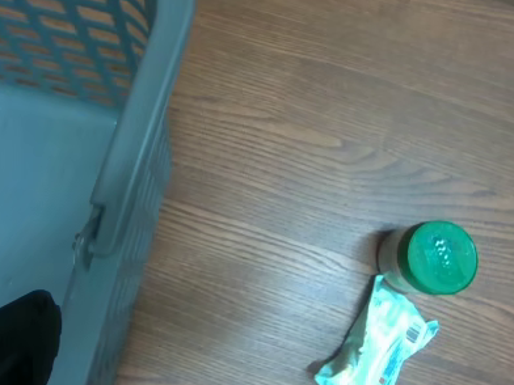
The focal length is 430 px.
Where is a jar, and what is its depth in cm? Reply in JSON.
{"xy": [429, 250], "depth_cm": 37.3}
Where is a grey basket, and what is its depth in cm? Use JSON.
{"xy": [29, 20], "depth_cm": 30.2}
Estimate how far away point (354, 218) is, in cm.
46.2
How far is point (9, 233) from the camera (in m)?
0.40
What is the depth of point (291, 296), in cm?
43.5
